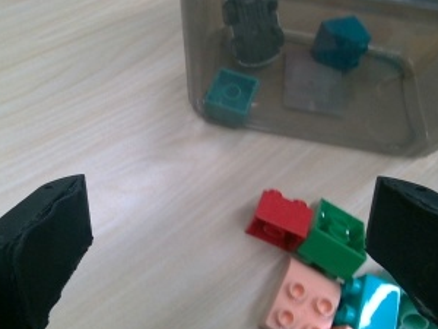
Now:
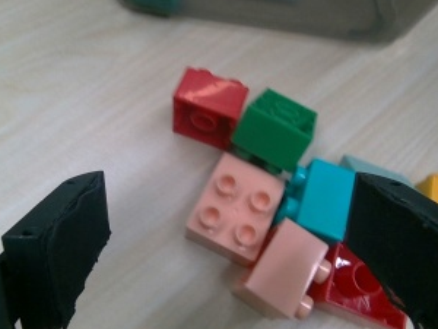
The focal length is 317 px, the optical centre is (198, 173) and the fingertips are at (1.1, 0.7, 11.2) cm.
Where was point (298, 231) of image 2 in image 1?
out of view
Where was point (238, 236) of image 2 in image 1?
out of view
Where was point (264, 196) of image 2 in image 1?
[328, 303]
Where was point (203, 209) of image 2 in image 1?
[280, 312]
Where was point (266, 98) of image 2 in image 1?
[323, 212]
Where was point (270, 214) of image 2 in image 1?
[331, 316]
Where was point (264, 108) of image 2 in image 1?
[325, 226]
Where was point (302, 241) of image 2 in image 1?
out of view
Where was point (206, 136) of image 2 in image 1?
[273, 240]
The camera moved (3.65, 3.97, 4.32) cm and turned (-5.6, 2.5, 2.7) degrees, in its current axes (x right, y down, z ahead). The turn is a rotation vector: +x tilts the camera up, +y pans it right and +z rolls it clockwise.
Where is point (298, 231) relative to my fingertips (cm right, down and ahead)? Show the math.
Same point in image 1: out of view, so can't triangulate
Estimated depth ~ 12.1 cm
Right of the camera = (x - centre x) * depth / focal length = (298 - 198) * 12.1 / 317 = 3.8 cm
Down from the camera = (y - centre y) * depth / focal length = (231 - 173) * 12.1 / 317 = 2.2 cm
From the fingertips = (right, down, depth) - fingertips = (3.8, 2.2, 12.1) - (1.1, 0.7, 11.2) = (2.7, 1.5, 0.9) cm
Would the fingertips close on that exact spot? maybe
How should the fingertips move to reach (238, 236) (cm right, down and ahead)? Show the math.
Same point in image 1: out of view, so can't triangulate
Estimated depth ~ 12.7 cm
Right of the camera = (x - centre x) * depth / focal length = (238 - 198) * 12.7 / 317 = 1.6 cm
Down from the camera = (y - centre y) * depth / focal length = (236 - 173) * 12.7 / 317 = 2.5 cm
From the fingertips = (right, down, depth) - fingertips = (1.6, 2.5, 12.7) - (1.1, 0.7, 11.2) = (0.5, 1.8, 1.5) cm
Would the fingertips close on that exact spot? no
